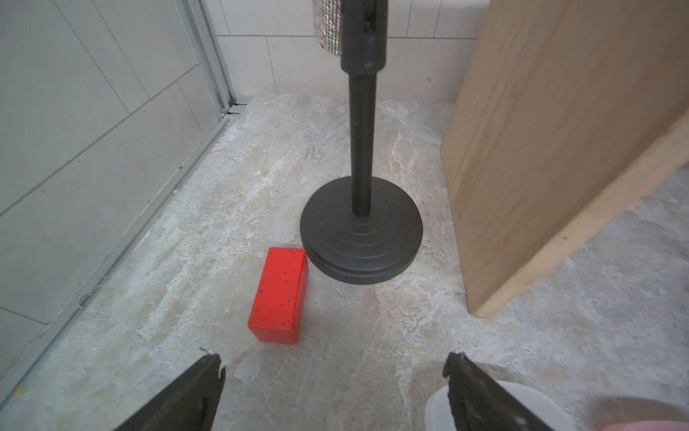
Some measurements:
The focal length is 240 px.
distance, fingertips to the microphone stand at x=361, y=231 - 12.1 cm
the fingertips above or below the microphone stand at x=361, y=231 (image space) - below
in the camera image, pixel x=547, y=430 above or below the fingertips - below
